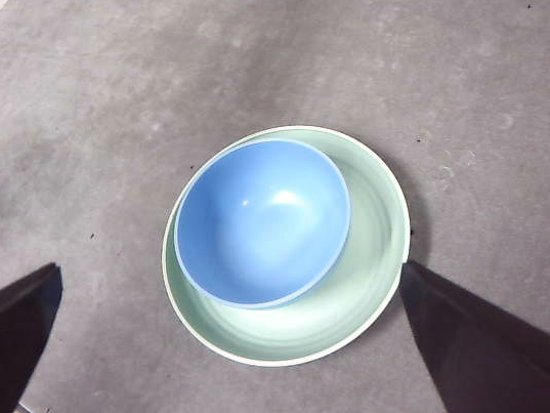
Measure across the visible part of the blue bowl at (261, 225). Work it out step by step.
True size ≈ 13.0 cm
Edges: (262, 140), (262, 306)
Apparent size = 306 - 140 = 166 px
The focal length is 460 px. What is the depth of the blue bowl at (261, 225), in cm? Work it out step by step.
Distance from the camera = focal length · true size / apparent size = 460 · 13.0 / 166 = 36.0 cm
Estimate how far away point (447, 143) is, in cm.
37.5
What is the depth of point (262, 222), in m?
0.397
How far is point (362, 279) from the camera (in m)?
0.345
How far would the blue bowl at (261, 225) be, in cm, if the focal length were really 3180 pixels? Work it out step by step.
Distance from the camera = focal length · true size / apparent size = 3180 · 13.0 / 166 = 249.0 cm
